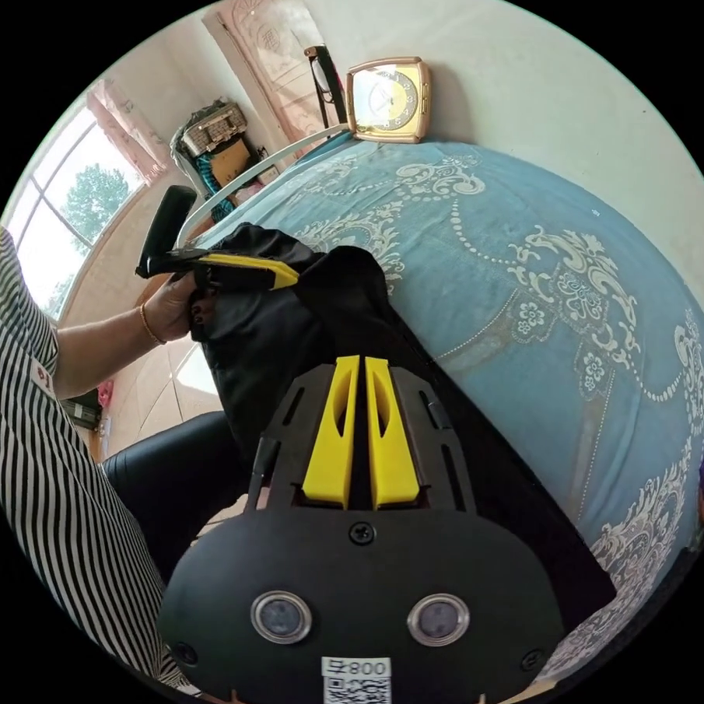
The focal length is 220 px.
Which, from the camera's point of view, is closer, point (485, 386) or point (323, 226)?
point (485, 386)

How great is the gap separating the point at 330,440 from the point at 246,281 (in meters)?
0.18

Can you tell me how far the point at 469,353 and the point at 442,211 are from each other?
260 millimetres

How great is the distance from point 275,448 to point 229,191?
79.2 centimetres

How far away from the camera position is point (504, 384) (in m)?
0.18

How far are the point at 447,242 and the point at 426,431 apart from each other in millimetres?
293

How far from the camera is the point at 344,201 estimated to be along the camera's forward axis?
0.40 meters

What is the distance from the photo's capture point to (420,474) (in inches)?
2.37

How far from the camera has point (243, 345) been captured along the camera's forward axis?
0.28 metres

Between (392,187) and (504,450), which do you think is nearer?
(504,450)

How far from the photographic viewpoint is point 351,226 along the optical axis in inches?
13.65

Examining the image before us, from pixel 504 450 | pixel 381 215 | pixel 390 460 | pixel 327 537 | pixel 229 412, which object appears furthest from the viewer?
pixel 381 215

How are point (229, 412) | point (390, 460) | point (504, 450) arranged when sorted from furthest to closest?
point (229, 412) → point (504, 450) → point (390, 460)

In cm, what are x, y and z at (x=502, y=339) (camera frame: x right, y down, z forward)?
(15.8, -1.5, 19.8)

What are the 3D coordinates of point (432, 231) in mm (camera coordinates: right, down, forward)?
(120, -183, 291)

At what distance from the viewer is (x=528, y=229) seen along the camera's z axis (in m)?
0.24

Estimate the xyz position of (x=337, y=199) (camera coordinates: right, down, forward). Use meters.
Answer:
(-0.031, -0.325, 0.405)

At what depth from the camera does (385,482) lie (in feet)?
0.19

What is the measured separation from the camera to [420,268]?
0.873 feet

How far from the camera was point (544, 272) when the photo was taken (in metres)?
0.21

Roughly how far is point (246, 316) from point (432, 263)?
27.1 cm

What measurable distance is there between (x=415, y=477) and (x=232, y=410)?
0.23m

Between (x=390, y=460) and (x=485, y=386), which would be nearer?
(x=390, y=460)
